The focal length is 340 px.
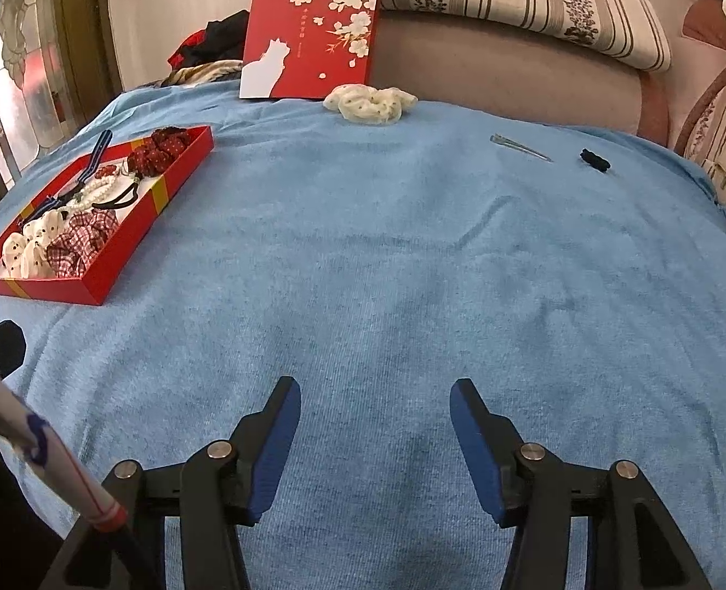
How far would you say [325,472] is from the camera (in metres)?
0.132

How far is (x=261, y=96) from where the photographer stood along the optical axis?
506 millimetres

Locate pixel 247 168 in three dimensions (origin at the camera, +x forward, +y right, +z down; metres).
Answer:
(0.321, -0.121, -0.133)

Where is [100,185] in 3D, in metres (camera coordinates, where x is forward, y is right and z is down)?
(0.316, -0.337, -0.139)

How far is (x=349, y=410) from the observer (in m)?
0.153

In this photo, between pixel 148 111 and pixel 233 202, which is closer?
pixel 233 202

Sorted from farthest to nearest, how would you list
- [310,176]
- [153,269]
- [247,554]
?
[310,176]
[153,269]
[247,554]

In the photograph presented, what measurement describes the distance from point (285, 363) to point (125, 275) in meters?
0.162

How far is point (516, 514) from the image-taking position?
59mm

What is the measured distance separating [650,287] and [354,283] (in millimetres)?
246

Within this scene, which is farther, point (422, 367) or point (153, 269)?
point (153, 269)

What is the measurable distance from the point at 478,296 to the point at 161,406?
0.198 m

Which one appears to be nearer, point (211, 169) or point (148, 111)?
point (211, 169)

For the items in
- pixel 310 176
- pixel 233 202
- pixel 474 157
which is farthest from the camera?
pixel 474 157

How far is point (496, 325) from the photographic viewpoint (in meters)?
0.190

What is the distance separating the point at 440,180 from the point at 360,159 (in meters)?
0.086

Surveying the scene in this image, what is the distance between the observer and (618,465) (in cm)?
5.9

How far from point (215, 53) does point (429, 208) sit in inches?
30.85

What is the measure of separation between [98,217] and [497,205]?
34.9cm

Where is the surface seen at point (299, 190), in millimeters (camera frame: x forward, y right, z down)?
(291, -58, -94)

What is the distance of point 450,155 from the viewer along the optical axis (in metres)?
0.338

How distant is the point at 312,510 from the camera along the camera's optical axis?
4.75 inches

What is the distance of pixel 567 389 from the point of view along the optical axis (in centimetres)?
15.6
